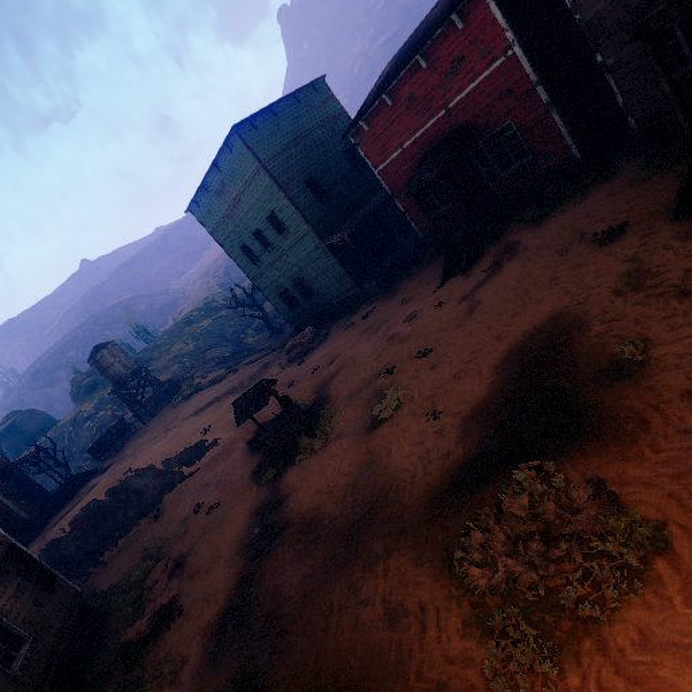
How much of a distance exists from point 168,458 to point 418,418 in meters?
15.7

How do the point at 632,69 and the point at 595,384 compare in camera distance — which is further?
the point at 632,69

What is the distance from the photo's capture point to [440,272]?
1920cm

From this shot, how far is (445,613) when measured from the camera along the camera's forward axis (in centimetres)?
570

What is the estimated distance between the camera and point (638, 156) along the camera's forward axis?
1363 cm

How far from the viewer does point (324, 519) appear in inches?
378

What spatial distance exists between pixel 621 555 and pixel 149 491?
66.0 ft

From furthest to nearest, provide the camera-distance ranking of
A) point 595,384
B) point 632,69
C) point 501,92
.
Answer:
point 501,92 → point 632,69 → point 595,384

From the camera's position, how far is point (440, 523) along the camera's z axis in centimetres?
704

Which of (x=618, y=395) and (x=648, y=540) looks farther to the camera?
(x=618, y=395)

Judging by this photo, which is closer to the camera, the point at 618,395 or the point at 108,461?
the point at 618,395

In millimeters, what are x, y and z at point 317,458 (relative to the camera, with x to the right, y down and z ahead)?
(-855, 3337, 12378)

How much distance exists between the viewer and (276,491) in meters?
12.5

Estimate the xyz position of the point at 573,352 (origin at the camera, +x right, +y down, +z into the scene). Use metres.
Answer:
(4.33, 0.16, 8.51)

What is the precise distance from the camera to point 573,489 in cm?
567

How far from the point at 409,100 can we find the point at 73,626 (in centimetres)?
2181

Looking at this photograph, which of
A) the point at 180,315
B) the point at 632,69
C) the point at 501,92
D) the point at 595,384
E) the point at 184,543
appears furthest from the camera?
the point at 180,315

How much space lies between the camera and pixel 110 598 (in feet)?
46.6

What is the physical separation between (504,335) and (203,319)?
48350 millimetres

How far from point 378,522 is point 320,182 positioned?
68.2ft

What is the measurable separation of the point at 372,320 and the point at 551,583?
52.1ft

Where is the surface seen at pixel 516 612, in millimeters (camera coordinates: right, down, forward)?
(2038, 3207, 5070)

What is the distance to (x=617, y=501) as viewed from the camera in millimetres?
5481
